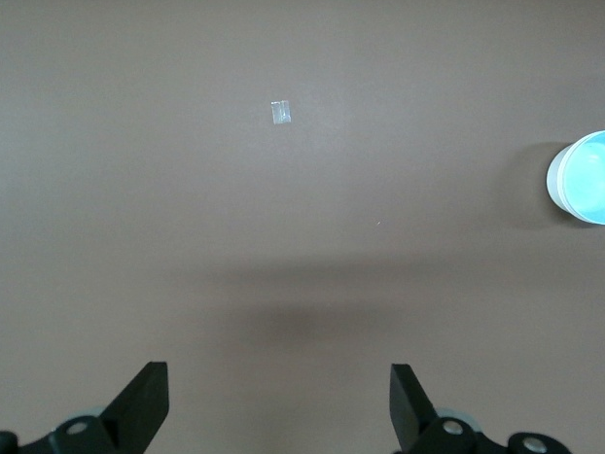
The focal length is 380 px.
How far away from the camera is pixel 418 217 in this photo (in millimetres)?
529

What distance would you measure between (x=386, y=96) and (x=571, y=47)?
0.25m

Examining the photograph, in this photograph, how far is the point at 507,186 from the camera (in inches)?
20.43

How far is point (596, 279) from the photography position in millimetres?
530

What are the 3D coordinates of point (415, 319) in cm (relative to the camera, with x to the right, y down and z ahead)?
(16.5, 13.5, 54.7)

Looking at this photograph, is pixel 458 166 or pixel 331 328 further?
pixel 331 328

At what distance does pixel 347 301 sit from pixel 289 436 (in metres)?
0.23

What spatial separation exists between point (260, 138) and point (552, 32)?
412 millimetres

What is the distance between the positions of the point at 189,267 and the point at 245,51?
314 mm

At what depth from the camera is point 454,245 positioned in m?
0.53

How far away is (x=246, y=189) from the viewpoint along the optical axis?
1.750 feet

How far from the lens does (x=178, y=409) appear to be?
581mm

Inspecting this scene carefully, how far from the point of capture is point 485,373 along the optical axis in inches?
21.78

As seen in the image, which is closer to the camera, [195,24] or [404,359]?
[195,24]

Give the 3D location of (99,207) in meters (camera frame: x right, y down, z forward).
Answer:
(-0.294, -0.028, 0.546)

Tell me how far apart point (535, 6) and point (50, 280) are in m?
0.78

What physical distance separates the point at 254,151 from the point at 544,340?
50.1 centimetres

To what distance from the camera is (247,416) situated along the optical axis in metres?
0.58

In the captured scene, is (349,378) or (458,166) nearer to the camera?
(458,166)

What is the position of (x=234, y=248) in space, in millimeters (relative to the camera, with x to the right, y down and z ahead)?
(-97, 31, 545)

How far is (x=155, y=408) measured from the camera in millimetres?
137
